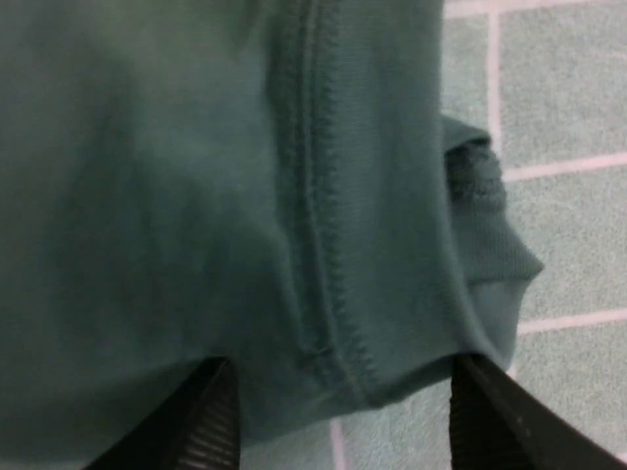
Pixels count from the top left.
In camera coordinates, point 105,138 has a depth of 13.1 centimeters.
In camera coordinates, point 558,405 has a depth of 14.8 centimeters.
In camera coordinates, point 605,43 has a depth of 13.5 centimeters.
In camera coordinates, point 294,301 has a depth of 13.2 centimeters.
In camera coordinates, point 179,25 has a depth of 12.9 centimeters.
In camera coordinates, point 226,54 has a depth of 12.9 centimeters.
